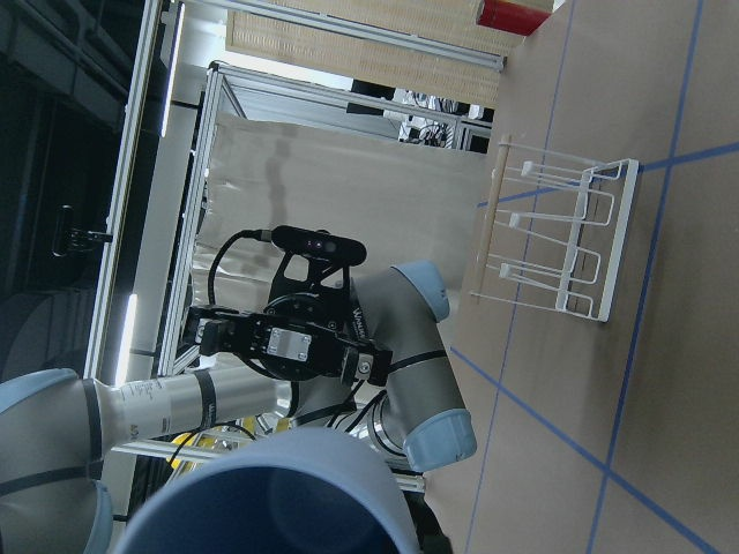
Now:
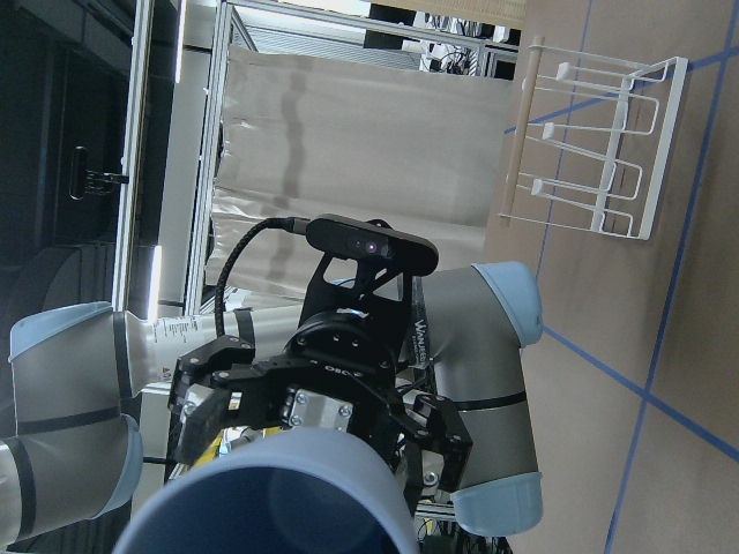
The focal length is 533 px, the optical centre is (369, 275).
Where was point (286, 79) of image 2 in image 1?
[272, 144]
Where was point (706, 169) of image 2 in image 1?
[655, 262]
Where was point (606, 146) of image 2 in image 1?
[568, 233]
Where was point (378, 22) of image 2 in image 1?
[360, 96]
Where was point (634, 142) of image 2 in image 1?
[593, 232]
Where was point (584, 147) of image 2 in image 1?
[548, 234]
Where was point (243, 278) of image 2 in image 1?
hidden
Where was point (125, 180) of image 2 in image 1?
[109, 239]
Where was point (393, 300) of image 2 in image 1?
moved
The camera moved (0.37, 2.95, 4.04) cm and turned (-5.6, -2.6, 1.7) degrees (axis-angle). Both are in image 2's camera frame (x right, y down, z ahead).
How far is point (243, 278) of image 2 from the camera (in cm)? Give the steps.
Same point in image 1: hidden, so can't triangulate
Depth ≈ 197.7 cm
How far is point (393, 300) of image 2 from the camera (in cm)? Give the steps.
Same point in image 1: it moved, so can't triangulate
Depth ≈ 36.0 cm
